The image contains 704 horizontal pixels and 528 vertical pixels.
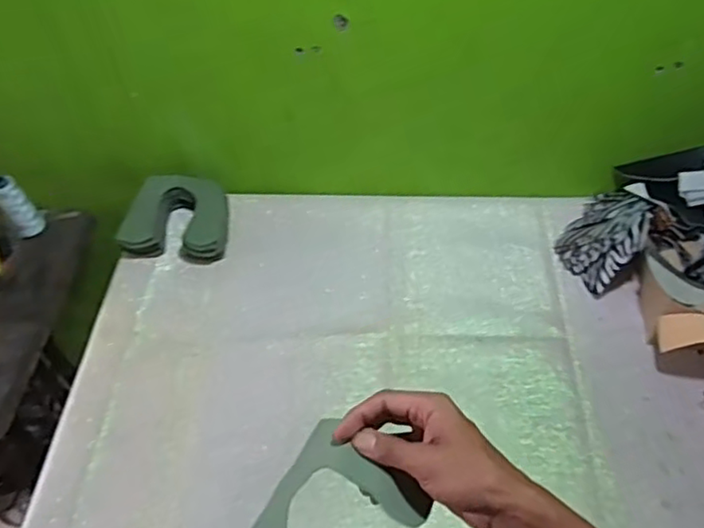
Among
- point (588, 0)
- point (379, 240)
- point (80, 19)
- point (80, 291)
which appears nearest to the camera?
point (588, 0)

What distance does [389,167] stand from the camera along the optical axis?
1.074m

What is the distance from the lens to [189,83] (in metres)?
0.955

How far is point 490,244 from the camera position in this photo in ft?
3.429

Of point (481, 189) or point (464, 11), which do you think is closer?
point (464, 11)

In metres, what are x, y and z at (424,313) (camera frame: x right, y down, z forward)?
(0.116, 0.073, 0.971)

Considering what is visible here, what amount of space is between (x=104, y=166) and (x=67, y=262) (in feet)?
0.548

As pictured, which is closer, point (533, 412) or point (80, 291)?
point (533, 412)

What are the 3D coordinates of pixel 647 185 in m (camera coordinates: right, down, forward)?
(0.469, -0.126, 0.952)

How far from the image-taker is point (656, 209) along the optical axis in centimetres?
89.6

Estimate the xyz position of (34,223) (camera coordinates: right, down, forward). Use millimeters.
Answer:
(-504, -71, 1077)

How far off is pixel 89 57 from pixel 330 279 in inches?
18.82

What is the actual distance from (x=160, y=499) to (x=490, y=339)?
0.484 m

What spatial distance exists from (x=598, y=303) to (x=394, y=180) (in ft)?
1.299

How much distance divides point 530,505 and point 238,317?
61.3 cm

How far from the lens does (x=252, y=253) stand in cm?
103.5

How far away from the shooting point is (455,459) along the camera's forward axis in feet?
1.478

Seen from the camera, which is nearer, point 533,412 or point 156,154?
point 533,412

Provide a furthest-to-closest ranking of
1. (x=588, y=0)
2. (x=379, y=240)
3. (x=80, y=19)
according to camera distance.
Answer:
(x=379, y=240)
(x=80, y=19)
(x=588, y=0)

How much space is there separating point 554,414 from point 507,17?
0.547 meters

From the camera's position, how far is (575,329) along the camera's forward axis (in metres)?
0.936

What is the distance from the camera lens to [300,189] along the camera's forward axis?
3.632 ft

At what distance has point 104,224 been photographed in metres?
1.193
